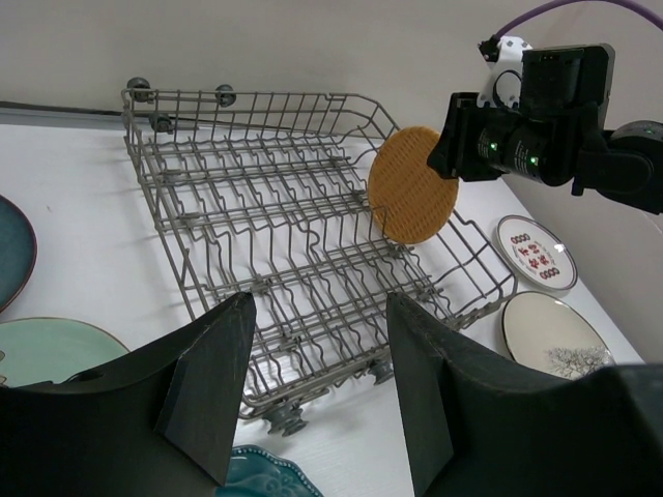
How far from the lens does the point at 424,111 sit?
863 mm

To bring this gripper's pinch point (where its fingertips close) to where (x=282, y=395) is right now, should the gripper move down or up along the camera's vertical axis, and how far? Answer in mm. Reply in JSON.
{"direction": "down", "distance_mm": 104}

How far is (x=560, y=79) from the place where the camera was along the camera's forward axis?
34.2 cm

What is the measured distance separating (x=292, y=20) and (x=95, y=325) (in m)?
0.501

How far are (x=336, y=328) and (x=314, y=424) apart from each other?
0.397 ft

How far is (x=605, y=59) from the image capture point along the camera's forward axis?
327 millimetres

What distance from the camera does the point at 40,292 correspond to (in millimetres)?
420

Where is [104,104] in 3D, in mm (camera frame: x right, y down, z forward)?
(-345, -225, 602)

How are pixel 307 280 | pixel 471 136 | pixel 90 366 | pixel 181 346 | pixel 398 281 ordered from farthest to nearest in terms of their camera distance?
pixel 398 281 > pixel 307 280 > pixel 471 136 > pixel 90 366 > pixel 181 346

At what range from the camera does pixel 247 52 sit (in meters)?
0.618

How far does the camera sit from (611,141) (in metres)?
0.342

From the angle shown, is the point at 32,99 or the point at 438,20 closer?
the point at 32,99

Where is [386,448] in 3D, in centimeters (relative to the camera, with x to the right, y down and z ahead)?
(5.9, 22.0, 45.5)

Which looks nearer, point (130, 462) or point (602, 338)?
point (130, 462)

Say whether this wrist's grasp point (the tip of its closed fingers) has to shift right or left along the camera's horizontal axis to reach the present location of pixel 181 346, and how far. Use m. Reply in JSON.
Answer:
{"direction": "left", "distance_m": 0.029}

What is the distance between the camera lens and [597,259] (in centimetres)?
80.8

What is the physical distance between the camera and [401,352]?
0.119 meters

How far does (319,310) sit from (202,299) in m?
0.147

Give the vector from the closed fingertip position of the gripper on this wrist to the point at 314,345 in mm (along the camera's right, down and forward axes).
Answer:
(-19, 95, 347)

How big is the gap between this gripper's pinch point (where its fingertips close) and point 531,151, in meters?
0.316

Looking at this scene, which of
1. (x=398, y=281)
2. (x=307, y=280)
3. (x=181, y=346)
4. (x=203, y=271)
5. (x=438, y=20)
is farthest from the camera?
(x=438, y=20)

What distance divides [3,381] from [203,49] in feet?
1.593

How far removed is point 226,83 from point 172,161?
0.159 m

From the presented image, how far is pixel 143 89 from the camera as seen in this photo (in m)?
0.527

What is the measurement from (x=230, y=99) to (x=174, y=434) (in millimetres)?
614

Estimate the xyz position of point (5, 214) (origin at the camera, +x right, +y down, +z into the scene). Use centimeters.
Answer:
(-35.3, -4.2, 43.0)

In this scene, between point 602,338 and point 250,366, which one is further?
point 602,338
